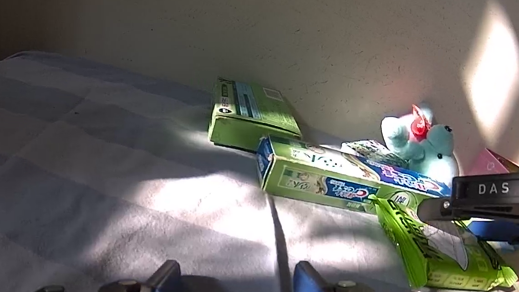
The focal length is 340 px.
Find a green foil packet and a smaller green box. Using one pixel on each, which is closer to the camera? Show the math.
Green foil packet: at (442, 256), depth ≈ 19.7 cm
Smaller green box: at (247, 112), depth ≈ 28.8 cm
Depths: 19.7 < 28.8
Answer: green foil packet
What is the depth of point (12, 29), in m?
0.373
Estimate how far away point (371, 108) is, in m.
0.377
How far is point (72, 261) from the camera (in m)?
0.154
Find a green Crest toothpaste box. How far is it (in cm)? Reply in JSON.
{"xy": [298, 170], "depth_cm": 23.8}
